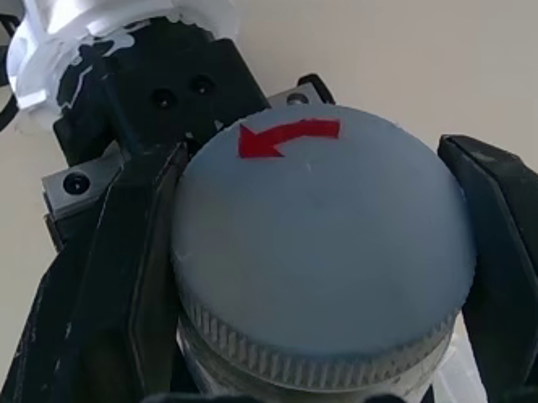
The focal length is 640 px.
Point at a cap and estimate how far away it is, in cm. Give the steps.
Position in the image: (323, 224)
Endpoints: (173, 212), (459, 312)
Size in the image = √((459 − 173)² + (312 − 212)²) = 303 px
Physical size ≈ 4.5 cm
Distance from the camera = focal length × physical size ÷ size in the image = 640 × 4.5 ÷ 303 = 9.5 cm
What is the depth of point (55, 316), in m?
0.080
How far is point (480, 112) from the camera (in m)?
0.397
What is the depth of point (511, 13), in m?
0.460
